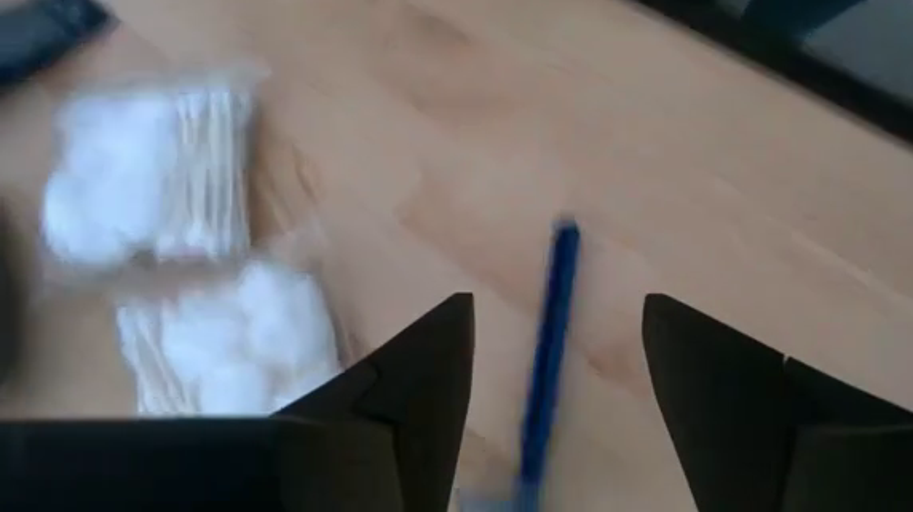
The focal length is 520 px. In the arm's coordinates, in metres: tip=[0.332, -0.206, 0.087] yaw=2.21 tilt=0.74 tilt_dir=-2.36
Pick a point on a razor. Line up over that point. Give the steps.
Razor: at (545, 345)
Where the gripper would land: (574, 372)
Error right in the image ≈ -0.010 m
Error up in the image ≈ 0.010 m
Image right, in the arm's axes = (cos(yaw), sin(yaw)) = (cos(2.21), sin(2.21)) = (-0.597, 0.803)
Image up, in the arm's axes = (-sin(yaw), cos(yaw)) = (-0.803, -0.597)
Move = error right × image right + error up × image up = -0.010 × (-0.597, 0.803) + 0.010 × (-0.803, -0.597) = (-0.002, -0.014) m
New position = tip + move = (0.332, -0.206) + (-0.002, -0.014) = (0.330, -0.220) m
Distance to move = √((-0.002)² + (-0.014)²) = 0.014 m
Lined up before the move (within 0.02 m)? 0.014 < 0.02, so yes
